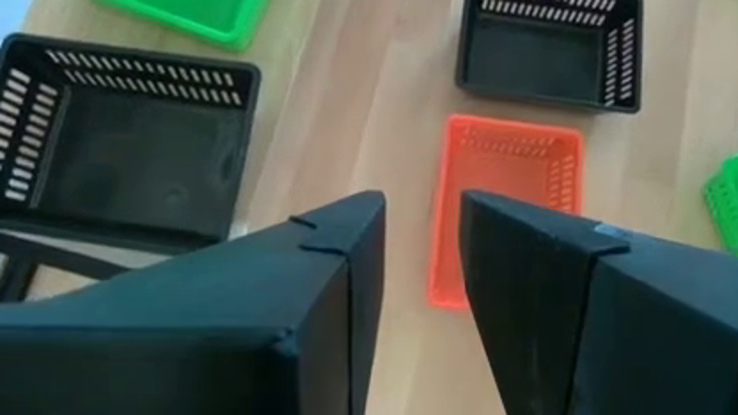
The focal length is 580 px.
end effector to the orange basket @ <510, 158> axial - 38.4 cm.
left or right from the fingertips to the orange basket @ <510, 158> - Right.
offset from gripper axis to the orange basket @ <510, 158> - 11.5 cm to the right, then 15.2 cm down.
